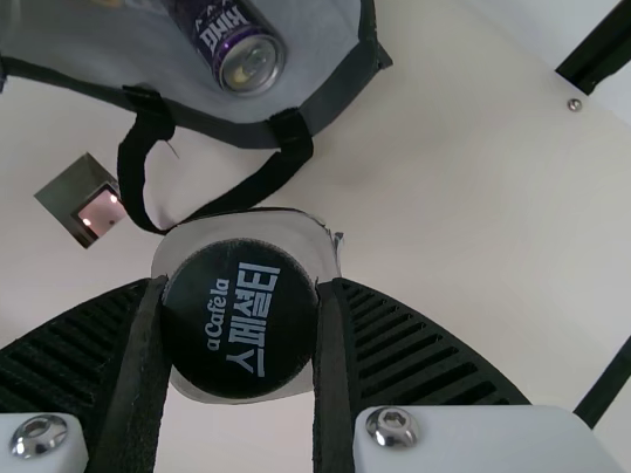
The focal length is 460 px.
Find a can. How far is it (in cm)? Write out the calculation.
Position in the image: (245, 55)
Edge pixels: (193, 45), (247, 7)
Apparent size = sqrt((247 - 193)^2 + (45 - 7)^2) = 66 px
Physical size ≈ 5.0 cm
Depth = focal length * physical size / apparent size = 460 * 5.0 / 66 = 34.8 cm
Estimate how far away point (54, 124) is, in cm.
41.7
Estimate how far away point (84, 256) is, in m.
0.388
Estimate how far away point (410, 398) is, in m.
0.078
